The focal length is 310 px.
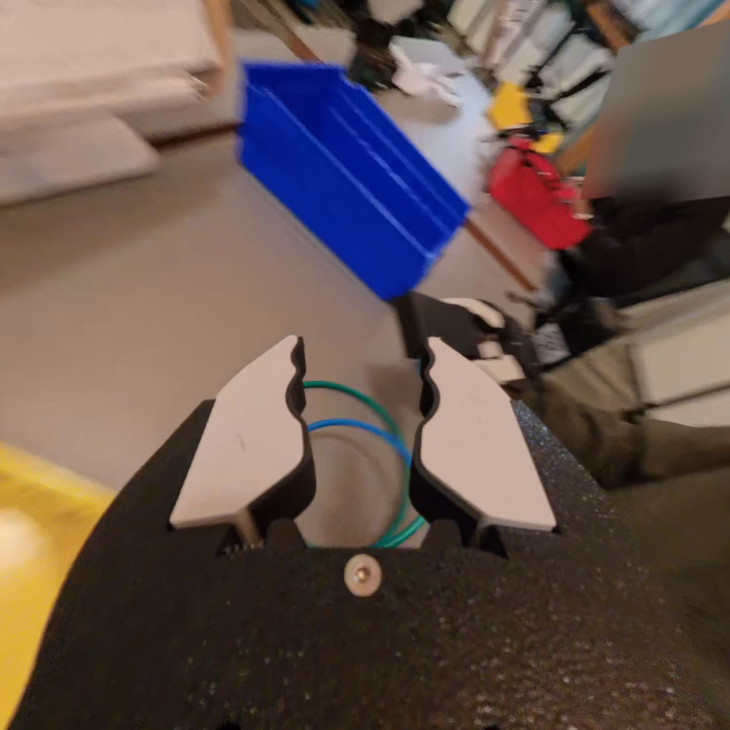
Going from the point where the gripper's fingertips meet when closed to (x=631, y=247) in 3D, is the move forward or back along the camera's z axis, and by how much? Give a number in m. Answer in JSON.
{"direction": "forward", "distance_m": 0.773}

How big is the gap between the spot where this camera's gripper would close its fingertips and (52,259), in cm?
28.0

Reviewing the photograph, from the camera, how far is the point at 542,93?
2607mm

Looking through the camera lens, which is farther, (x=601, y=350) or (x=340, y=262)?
(x=601, y=350)

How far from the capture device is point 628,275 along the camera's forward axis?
3.117 ft

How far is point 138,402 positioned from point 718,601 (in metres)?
0.531

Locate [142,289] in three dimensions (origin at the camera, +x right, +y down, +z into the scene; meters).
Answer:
(-0.198, -0.067, 0.272)

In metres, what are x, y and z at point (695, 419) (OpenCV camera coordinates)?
(2.374, 0.395, 2.199)

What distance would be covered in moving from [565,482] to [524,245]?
0.903m

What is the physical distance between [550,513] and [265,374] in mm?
85

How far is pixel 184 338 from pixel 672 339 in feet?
13.876

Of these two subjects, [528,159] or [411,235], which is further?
[528,159]

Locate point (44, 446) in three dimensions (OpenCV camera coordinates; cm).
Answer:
(-21.0, 5.3, 20.1)

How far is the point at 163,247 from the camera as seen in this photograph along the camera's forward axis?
298 millimetres

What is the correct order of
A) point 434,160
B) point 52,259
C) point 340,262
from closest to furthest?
point 52,259, point 340,262, point 434,160

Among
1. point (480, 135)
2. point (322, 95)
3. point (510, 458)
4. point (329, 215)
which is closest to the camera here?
point (510, 458)

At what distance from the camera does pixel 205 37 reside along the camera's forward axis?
264 mm

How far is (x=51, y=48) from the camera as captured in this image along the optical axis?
18.2 cm

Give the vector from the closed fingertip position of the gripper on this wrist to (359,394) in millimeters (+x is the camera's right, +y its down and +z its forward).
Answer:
(-5, 43, 198)

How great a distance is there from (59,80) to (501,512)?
1.062ft

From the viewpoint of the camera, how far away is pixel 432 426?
0.268ft

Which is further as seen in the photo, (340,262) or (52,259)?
(340,262)

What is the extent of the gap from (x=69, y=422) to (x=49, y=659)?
0.231m

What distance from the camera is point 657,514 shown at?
346 millimetres

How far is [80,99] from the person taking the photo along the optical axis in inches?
7.62

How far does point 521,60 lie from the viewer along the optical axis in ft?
12.191

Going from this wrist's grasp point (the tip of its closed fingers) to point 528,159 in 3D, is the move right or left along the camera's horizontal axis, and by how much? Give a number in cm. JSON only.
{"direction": "right", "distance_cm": 40.2}
